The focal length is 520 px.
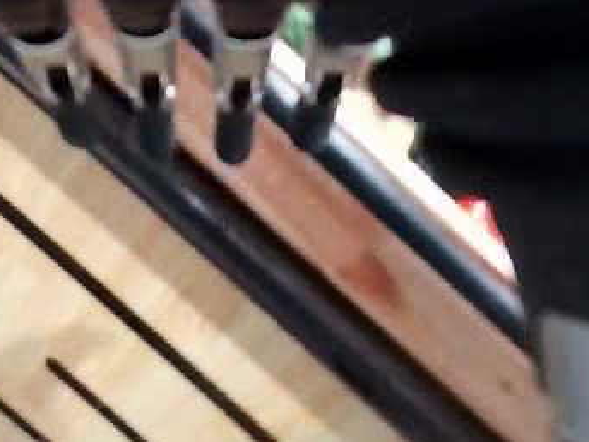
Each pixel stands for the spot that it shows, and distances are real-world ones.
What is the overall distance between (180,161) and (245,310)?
6.3 cm

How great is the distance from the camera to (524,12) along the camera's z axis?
7.4 centimetres

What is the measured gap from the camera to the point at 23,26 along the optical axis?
9.1 cm

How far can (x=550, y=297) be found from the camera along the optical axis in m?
0.119

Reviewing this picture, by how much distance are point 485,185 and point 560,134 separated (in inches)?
0.65

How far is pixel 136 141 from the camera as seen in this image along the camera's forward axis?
0.632 feet

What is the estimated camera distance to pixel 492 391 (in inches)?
8.13

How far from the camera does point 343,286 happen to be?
0.633 ft

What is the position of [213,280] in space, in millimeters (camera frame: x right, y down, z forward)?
(-32, 23, 200)

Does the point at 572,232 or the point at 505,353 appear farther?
the point at 505,353

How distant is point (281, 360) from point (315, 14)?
0.508 feet

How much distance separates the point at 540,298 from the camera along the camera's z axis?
0.400 feet

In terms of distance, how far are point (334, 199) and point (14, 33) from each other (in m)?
0.115

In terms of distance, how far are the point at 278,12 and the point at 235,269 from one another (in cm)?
11.6

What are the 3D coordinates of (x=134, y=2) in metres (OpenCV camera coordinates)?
(-0.022, -0.029, 0.070)

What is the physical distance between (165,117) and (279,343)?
0.340 feet

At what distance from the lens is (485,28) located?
7.9cm

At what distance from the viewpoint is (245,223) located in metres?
0.189

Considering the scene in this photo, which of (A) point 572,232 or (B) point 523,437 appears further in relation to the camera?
(B) point 523,437

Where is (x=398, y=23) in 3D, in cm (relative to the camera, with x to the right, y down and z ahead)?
(1.4, -2.8, 8.2)
